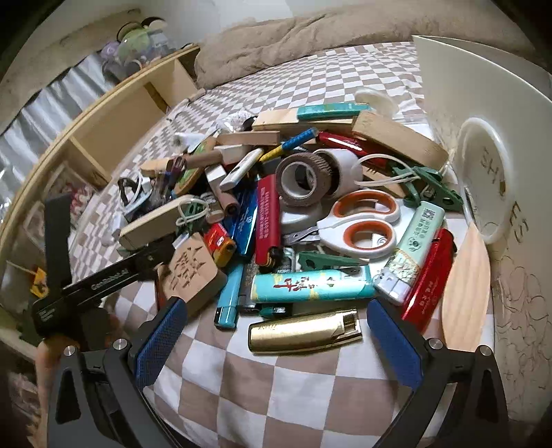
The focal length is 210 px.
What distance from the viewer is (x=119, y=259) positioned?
0.283 m

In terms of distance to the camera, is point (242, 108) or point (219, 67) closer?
point (242, 108)

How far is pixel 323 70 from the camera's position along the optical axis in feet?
1.464

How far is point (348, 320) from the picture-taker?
11.6 cm

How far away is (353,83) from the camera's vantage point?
1.078ft

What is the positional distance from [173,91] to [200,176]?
1098mm

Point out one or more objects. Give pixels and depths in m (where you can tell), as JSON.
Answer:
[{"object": "brown tape roll", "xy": [304, 176], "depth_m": 0.173}, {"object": "teal lighter", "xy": [311, 286], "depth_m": 0.130}, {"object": "gold lighter", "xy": [305, 333], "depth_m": 0.120}, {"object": "white container", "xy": [449, 86]}, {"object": "wooden shelf", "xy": [114, 121], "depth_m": 0.691}, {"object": "beige duvet", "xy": [293, 38]}]

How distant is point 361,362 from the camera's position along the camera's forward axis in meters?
0.103

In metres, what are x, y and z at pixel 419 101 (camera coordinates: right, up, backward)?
(0.211, 0.202, -0.216)

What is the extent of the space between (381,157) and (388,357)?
0.157m

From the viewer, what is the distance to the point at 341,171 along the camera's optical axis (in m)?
0.155

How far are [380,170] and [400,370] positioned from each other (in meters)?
0.160

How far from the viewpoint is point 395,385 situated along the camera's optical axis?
8.5 cm

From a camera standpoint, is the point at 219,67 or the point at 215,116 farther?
the point at 219,67

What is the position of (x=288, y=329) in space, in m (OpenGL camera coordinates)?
(0.006, -0.058, -0.125)

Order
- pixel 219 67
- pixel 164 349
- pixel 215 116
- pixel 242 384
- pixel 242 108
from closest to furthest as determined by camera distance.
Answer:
1. pixel 164 349
2. pixel 242 384
3. pixel 242 108
4. pixel 215 116
5. pixel 219 67

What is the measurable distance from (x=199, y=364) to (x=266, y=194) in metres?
0.152

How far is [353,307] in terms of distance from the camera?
0.126 meters
